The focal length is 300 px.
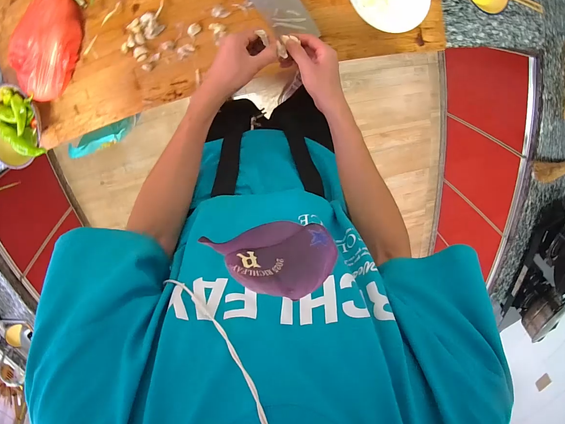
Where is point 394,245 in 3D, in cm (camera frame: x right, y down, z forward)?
(15.5, 4.8, 39.0)

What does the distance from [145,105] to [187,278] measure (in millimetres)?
400

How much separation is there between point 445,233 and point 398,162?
0.561 metres

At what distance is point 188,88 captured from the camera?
505 millimetres

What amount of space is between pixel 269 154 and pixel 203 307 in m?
0.293

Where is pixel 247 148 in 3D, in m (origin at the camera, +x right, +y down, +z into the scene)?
(-0.056, -0.103, 0.469)

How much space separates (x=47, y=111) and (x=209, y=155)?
1.319 feet

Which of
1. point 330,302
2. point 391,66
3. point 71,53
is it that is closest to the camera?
point 330,302

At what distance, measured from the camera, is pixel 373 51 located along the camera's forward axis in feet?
1.681

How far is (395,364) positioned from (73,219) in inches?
64.13

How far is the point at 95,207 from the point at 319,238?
1.566 meters

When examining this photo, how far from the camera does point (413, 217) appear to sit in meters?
1.653

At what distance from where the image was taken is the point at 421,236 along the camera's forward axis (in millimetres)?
1716

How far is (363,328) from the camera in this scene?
0.234 m

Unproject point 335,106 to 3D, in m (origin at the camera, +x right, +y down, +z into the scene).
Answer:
(0.077, -0.150, 0.402)

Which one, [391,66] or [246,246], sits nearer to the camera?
[246,246]

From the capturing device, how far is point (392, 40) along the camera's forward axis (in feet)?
1.642

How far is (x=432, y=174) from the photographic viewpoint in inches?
60.24

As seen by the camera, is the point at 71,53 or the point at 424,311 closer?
the point at 424,311

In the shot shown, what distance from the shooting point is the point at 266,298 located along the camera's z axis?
0.844ft

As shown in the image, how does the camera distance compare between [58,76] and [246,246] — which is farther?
[58,76]

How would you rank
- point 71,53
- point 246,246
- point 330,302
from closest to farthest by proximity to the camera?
point 330,302
point 246,246
point 71,53

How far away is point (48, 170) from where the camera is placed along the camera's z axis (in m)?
1.149
